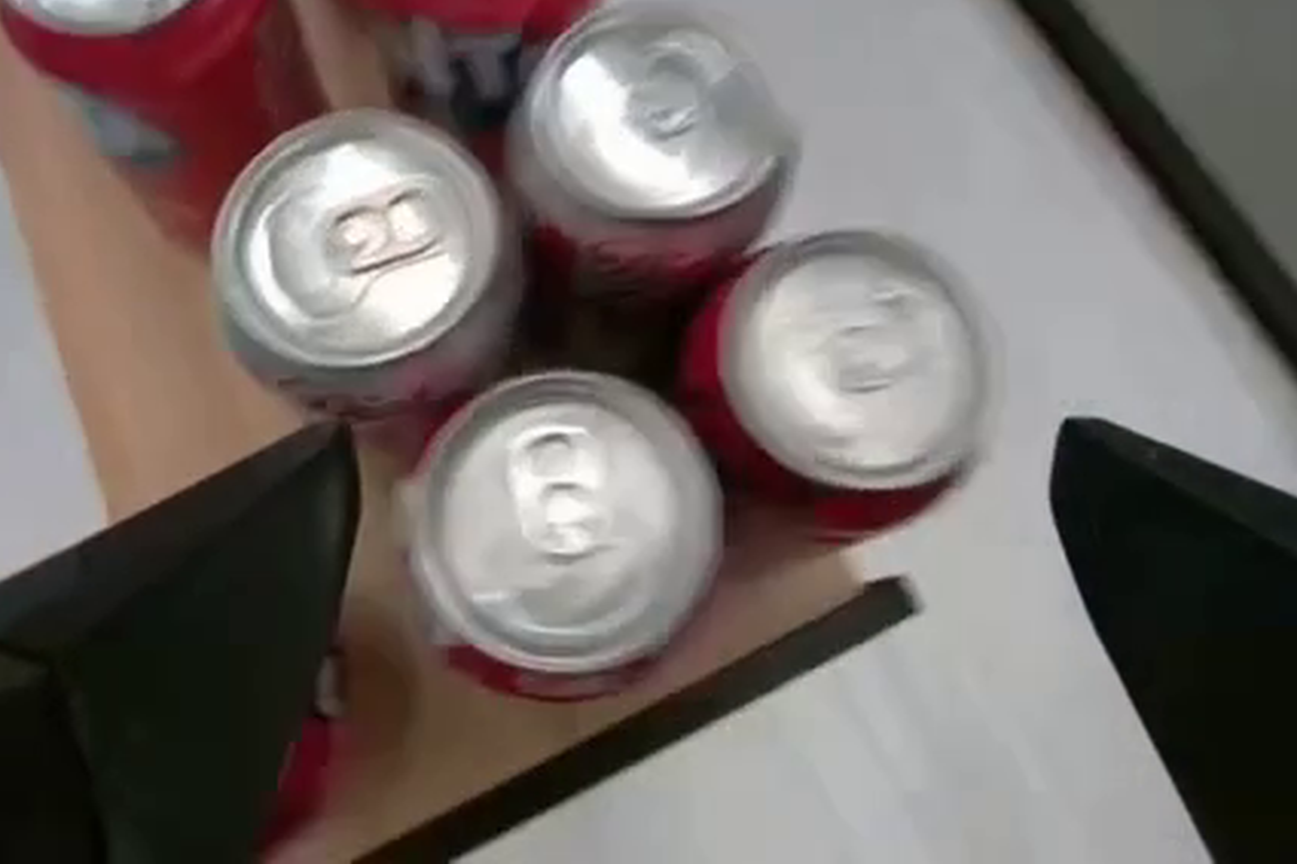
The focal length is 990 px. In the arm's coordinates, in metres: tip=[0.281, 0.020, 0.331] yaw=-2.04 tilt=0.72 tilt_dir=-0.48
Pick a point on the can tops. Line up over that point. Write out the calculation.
Can tops: pixel (556, 499)
Where the gripper would land: (668, 561)
Offset right in the picture ≈ -0.020 m
Offset up in the picture ≈ 0.011 m
Picture right, in the arm's axes = (cos(yaw), sin(yaw)) = (cos(-2.04), sin(-2.04)) = (-0.452, -0.892)
Picture up, in the arm's axes = (-sin(yaw), cos(yaw)) = (0.892, -0.452)
Move = offset right × picture right + offset up × picture up = -0.020 × (-0.452, -0.892) + 0.011 × (0.892, -0.452) = (0.019, 0.013) m
Target = tip + move = (0.281, 0.020) + (0.019, 0.013) = (0.300, 0.033) m
Distance to move = √(0.019² + 0.013²) = 0.023 m
Lined up to begin with (within 0.02 m)? 0.023 ≥ 0.02, so no
